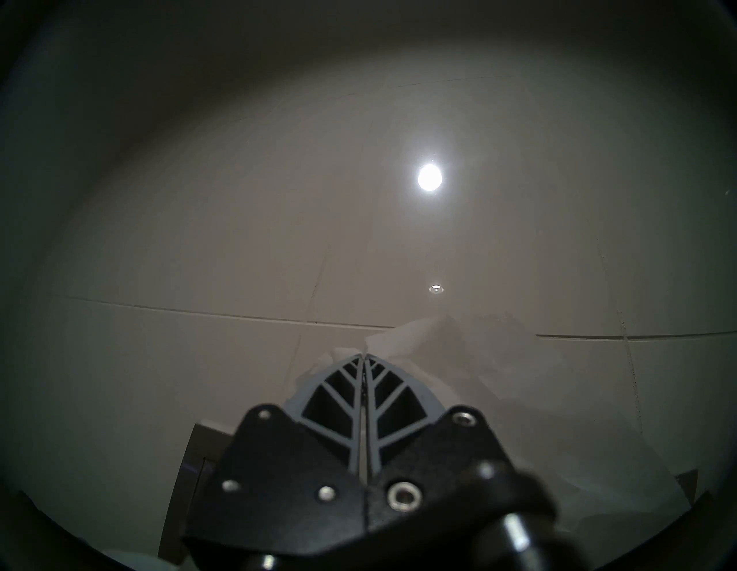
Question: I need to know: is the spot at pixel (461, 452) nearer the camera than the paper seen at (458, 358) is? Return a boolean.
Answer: True

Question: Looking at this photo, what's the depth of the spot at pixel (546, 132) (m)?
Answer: Approximately 0.383m.

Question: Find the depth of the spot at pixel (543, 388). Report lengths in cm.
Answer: Approximately 19.8cm.

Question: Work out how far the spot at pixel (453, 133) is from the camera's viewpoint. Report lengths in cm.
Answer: Approximately 43.3cm.

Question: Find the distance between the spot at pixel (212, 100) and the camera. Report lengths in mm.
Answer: Approximately 969mm.

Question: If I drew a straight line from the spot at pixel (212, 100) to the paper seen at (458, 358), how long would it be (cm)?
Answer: Approximately 126.2cm.

